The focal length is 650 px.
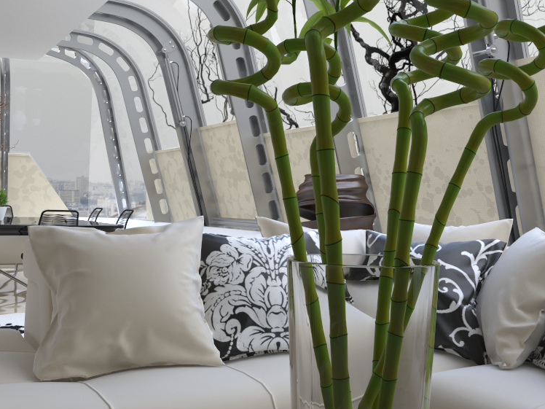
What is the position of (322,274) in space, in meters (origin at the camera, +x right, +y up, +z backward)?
(0.06, -0.08, -0.78)

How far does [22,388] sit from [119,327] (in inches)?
12.7

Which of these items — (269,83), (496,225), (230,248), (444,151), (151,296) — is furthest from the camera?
(269,83)

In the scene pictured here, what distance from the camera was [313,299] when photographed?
789 millimetres

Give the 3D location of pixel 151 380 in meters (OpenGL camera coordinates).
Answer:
(-0.35, -0.52, -1.93)

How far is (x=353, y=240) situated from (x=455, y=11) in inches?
84.9

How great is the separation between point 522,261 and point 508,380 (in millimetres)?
470

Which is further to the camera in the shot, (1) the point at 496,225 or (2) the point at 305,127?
(2) the point at 305,127

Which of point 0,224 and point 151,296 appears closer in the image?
point 151,296

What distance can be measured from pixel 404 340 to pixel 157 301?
4.66 ft

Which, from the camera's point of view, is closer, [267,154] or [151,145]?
[267,154]

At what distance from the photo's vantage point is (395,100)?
4878mm

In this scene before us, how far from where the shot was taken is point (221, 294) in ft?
7.49

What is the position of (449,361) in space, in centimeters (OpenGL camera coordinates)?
(64, -57, -231)

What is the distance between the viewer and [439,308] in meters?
2.38

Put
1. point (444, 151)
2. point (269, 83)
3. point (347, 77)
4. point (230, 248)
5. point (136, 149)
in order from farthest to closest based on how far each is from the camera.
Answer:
point (136, 149) > point (269, 83) > point (347, 77) > point (444, 151) > point (230, 248)

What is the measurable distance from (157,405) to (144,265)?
514mm

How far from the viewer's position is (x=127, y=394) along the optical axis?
182cm

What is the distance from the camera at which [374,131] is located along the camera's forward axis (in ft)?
16.7

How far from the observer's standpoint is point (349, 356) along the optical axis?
0.77 m

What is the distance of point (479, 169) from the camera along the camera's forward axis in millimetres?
4286

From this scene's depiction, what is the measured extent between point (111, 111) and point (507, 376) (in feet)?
30.7

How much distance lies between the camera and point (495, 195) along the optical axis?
3.91 metres
